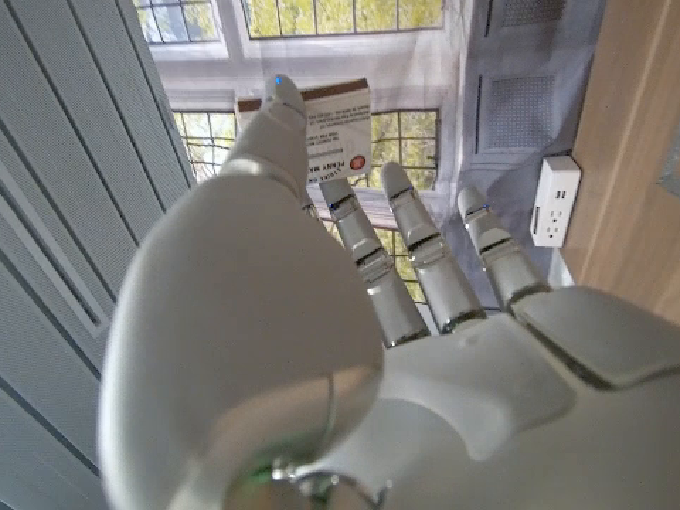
[request] Does the photo show a white power strip? Format: JSON
[reply] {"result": true}
[request] is the spot at pixel <109, 221> further away than 60 cm from cam
Format: JSON
[reply] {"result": true}
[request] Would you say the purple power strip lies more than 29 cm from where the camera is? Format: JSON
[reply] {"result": null}
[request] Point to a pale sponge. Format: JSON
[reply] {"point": null}
